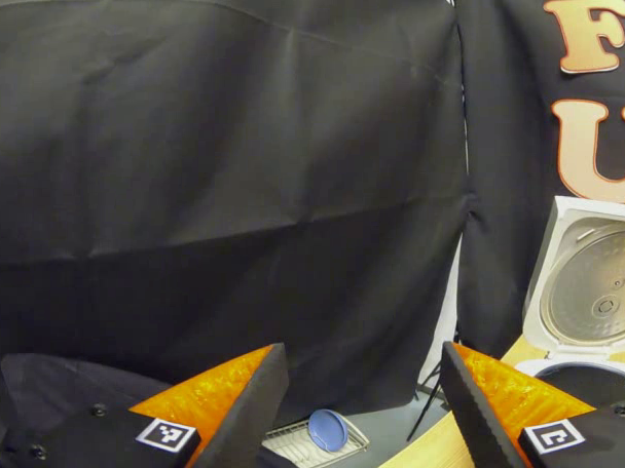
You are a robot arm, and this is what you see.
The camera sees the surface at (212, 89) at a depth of 407 mm.
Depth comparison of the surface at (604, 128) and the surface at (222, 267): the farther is the surface at (604, 128).
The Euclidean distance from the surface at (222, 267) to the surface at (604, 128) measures 977 mm.
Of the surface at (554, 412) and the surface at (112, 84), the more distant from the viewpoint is the surface at (112, 84).
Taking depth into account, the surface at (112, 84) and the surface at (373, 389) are 1410 mm apart.
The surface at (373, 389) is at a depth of 1231 mm.
